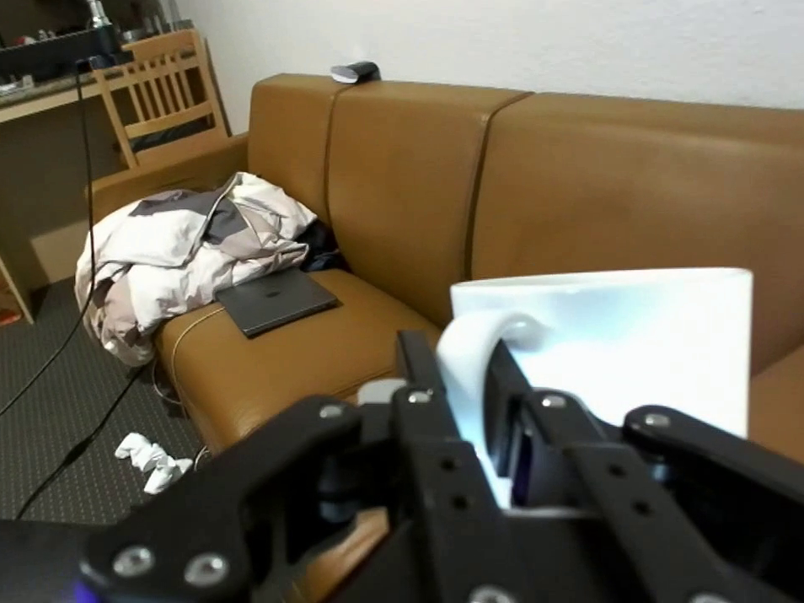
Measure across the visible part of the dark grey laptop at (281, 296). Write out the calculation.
Actual size: about 22.0 cm
Endpoints: (231, 316), (318, 283)
Size in pixels = sqrt((318 - 231)^2 + (316 - 283)^2) = 93 px
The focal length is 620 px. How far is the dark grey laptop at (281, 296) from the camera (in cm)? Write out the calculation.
Distance = focal length * actual size / size in pixels = 620 * 22.0 / 93 = 146.7 cm
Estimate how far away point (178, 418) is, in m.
2.006
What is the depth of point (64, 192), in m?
2.940
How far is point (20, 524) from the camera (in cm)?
58.4
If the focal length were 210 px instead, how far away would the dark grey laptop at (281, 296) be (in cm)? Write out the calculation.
Distance = focal length * actual size / size in pixels = 210 * 22.0 / 93 = 49.7 cm
